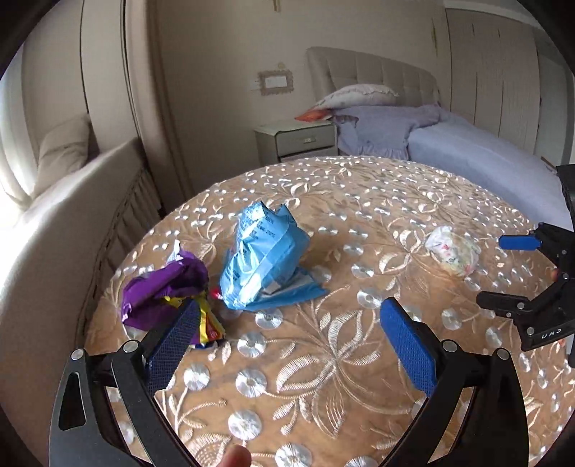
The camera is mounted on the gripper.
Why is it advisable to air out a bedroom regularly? Airing out a bedroom reduces moisture and stale air, which helps to prevent mould and unpleasant odours.
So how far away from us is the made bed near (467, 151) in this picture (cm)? 70.9 centimetres
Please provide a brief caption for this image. Robot grippers at a patterned table in a bedroom
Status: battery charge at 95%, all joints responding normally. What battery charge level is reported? 95%
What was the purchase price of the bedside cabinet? The photo does not show what the bedside cabinet cost.
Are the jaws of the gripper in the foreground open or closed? Open
